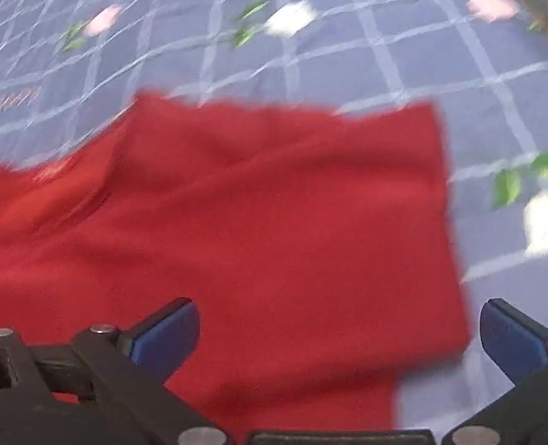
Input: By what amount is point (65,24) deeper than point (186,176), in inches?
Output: 9.0
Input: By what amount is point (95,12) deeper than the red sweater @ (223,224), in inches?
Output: 9.6
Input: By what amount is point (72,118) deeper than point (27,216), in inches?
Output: 2.8
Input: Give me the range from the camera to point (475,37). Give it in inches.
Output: 12.1
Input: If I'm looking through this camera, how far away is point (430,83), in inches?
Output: 11.6
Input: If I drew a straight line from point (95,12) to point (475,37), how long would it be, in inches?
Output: 17.1
